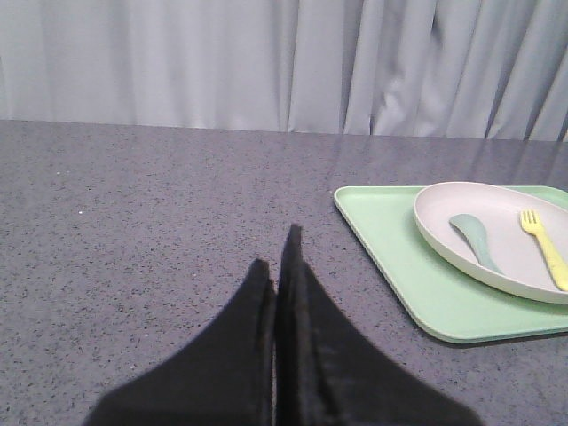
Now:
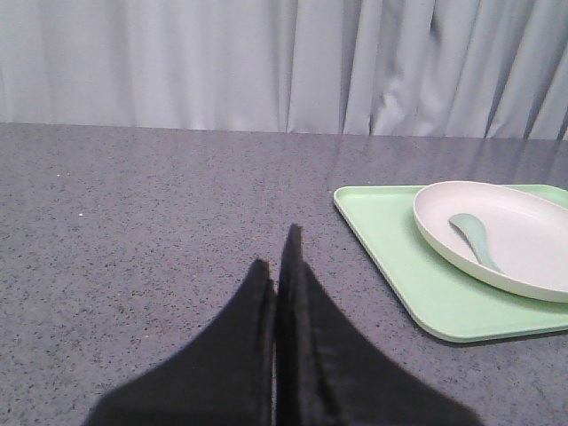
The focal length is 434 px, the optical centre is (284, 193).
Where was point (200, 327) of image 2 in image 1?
[199, 326]
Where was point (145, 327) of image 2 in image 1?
[145, 326]
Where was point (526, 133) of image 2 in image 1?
[527, 134]
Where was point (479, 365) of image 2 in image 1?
[479, 366]
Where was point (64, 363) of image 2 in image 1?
[63, 361]
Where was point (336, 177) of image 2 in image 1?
[337, 176]
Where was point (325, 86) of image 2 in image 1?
[326, 86]
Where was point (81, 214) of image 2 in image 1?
[81, 212]
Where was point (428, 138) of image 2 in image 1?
[428, 139]
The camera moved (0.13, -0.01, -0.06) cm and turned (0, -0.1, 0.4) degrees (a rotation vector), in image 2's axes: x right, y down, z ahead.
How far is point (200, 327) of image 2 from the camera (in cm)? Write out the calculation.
Same point in image 1: (199, 326)
Lens distortion: small
With the camera's turn undone = (199, 326) rotated by (0, 0.1, -0.4) degrees = (201, 327)
Disparity in x = 201 - 200 = 1 px, too small to triangulate
Depth ~ 35.2 cm
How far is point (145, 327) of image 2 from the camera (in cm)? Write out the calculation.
Same point in image 1: (145, 326)
Lens distortion: small
With the camera's turn undone = (145, 326) rotated by (0, 0.1, -0.4) degrees = (147, 327)
Disparity in x = 147 - 145 = 2 px, too small to triangulate
Depth ~ 34.6 cm
